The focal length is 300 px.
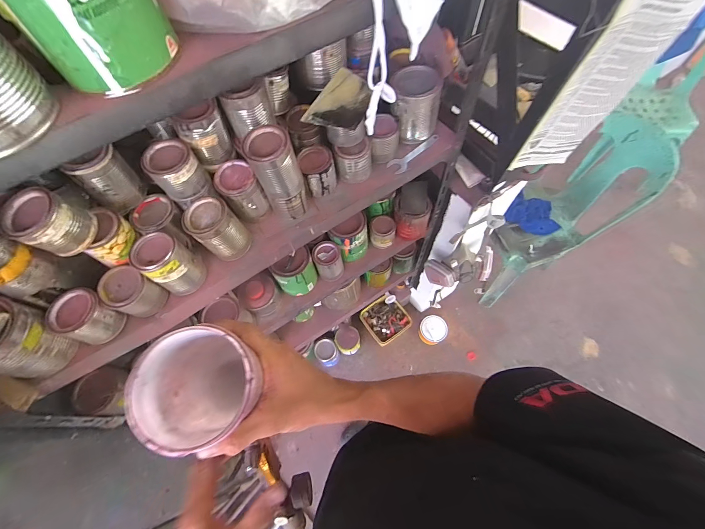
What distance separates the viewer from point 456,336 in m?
1.51

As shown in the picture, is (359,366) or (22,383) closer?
(22,383)

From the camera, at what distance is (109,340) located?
1.749ft

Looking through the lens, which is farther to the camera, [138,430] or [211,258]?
[211,258]

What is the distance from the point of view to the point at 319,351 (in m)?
1.39

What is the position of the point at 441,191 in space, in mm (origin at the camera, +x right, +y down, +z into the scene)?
(234, -191, 799)

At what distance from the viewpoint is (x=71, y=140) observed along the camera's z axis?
27.3cm

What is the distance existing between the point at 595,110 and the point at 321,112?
1.725 ft

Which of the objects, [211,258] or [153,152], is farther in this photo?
[211,258]

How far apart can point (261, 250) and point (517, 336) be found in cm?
142.3

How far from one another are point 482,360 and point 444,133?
119.9cm

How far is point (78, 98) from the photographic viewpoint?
27.8 centimetres

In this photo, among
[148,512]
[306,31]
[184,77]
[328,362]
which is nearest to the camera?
[184,77]

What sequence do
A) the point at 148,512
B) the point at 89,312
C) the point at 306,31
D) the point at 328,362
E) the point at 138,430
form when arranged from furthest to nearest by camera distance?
the point at 328,362 → the point at 148,512 → the point at 89,312 → the point at 306,31 → the point at 138,430

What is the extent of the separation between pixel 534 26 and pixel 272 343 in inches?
42.25

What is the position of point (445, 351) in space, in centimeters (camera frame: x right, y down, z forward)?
(45.7, 42.7, 149.9)

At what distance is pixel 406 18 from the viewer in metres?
0.36

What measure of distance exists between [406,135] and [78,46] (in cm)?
56.3

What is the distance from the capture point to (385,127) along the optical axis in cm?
63.8

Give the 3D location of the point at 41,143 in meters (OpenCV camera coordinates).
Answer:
(-0.269, -0.104, 0.263)

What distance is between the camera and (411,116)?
2.059ft

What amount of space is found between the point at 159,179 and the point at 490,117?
2.615ft

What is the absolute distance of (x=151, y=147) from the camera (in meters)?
0.48
